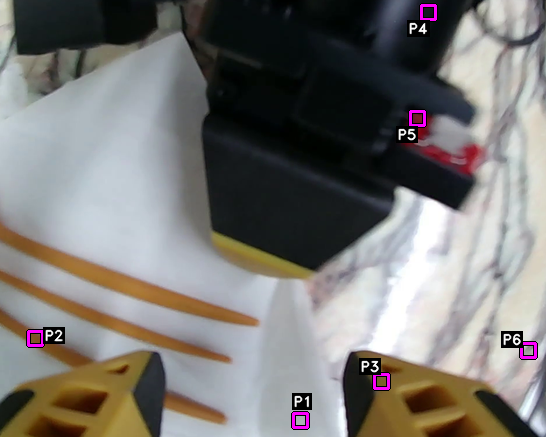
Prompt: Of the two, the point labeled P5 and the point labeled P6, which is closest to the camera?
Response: The point labeled P5 is the nearer one.

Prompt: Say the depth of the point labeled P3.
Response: The depth is 8 cm.

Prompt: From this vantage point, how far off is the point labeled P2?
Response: I'd estimate 15 cm.

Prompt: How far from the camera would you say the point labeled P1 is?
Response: About 16 cm from the camera.

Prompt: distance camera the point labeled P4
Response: It's about 7 cm away.

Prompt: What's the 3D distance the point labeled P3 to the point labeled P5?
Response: It comes to 5 cm.

